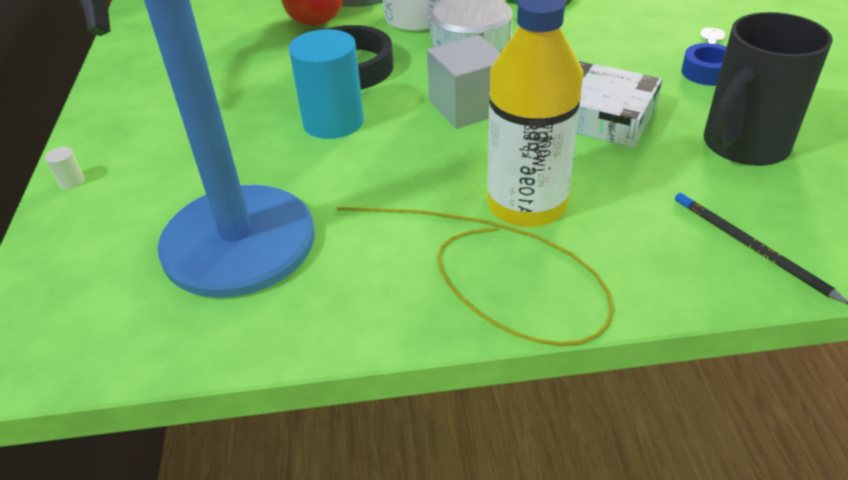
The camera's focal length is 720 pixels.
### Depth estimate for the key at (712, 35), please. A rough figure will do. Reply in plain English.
The camera is separated from the key at (712, 35) by 0.74 meters.

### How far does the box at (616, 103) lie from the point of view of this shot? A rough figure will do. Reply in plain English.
From the lens, the box at (616, 103) is about 0.61 meters away.

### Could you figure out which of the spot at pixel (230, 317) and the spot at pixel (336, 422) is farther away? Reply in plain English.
In this photo, of the spot at pixel (230, 317) and the spot at pixel (336, 422), the more distant one is the spot at pixel (336, 422).

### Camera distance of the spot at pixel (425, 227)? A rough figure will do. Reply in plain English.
The camera sees the spot at pixel (425, 227) at a depth of 0.55 meters.

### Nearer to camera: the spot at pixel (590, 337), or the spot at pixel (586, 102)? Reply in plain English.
Of the spot at pixel (590, 337) and the spot at pixel (586, 102), nearest the camera position is the spot at pixel (590, 337).

